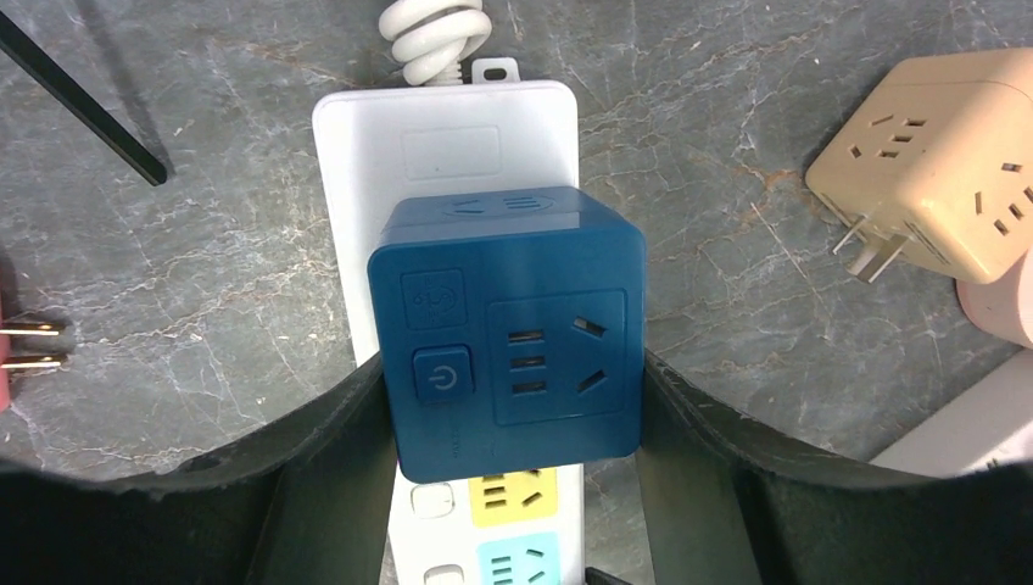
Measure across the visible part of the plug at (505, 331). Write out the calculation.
Actual size ≈ 5.8 cm
Opposite edges: (380, 344), (643, 318)
Size in the image = √((643 − 380)² + (344 − 318)²) = 264 px
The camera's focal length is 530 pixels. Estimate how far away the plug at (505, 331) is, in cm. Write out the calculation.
Distance = focal length × actual size ÷ size in the image = 530 × 5.8 ÷ 264 = 11.6 cm
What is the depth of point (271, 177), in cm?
17.9
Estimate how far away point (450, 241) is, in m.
0.11
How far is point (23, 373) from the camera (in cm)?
18.6
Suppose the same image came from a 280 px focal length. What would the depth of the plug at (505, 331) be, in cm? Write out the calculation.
Distance = focal length × actual size ÷ size in the image = 280 × 5.8 ÷ 264 = 6.2 cm
